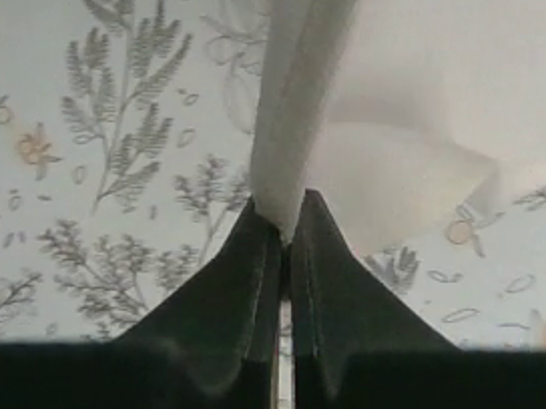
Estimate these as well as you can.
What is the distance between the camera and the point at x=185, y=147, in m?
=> Around 0.258 m.
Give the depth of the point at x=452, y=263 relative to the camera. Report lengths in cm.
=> Around 28.5 cm.
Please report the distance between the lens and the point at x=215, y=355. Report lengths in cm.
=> Around 7.7 cm.
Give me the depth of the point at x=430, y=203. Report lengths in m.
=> Around 0.269 m.
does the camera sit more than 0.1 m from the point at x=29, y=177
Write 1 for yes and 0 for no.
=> 1
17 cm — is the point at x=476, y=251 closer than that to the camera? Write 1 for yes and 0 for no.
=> 0
